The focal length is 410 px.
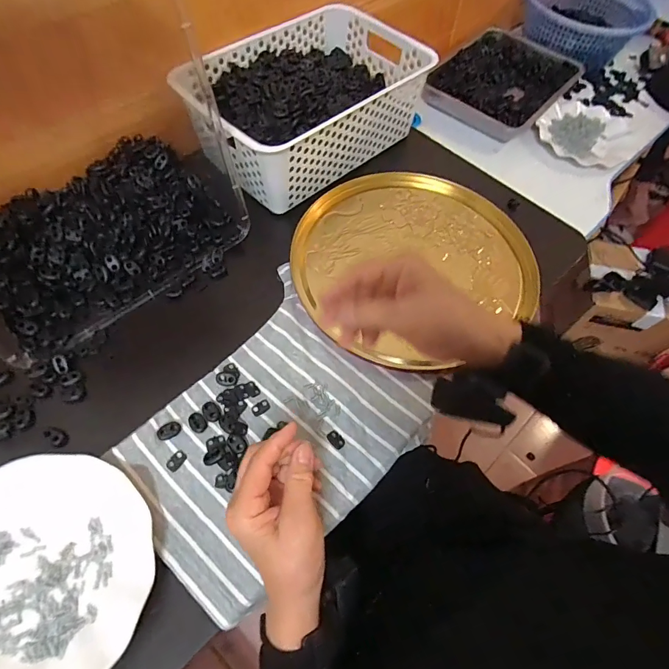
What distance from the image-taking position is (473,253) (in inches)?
20.29

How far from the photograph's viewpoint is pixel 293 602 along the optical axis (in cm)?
29.5

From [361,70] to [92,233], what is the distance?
1.520 ft

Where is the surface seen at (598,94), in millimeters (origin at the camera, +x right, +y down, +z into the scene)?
(597, -543, 918)

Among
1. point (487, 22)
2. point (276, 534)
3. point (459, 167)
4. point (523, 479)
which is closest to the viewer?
point (276, 534)

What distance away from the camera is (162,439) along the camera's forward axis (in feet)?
1.28

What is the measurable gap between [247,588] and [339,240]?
1.260ft

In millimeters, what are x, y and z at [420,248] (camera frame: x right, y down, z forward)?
(111, -110, 521)

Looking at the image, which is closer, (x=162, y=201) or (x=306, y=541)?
(x=306, y=541)

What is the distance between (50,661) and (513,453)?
1.10 metres

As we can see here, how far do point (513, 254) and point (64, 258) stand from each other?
537 mm

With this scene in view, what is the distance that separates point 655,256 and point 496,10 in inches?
29.36

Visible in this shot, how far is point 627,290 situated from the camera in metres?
1.08

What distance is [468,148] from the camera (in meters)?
0.82

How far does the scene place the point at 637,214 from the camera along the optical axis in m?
1.53

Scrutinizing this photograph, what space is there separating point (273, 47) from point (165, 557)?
0.64 metres

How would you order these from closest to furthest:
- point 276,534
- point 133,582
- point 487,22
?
point 276,534 → point 133,582 → point 487,22

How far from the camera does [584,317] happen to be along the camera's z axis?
1148 mm

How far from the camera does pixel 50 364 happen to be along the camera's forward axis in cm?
41.7

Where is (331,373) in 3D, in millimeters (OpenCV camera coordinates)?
(-3, 42, 430)

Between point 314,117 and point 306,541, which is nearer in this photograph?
point 306,541

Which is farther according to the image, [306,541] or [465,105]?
[465,105]

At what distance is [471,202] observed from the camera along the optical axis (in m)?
0.55
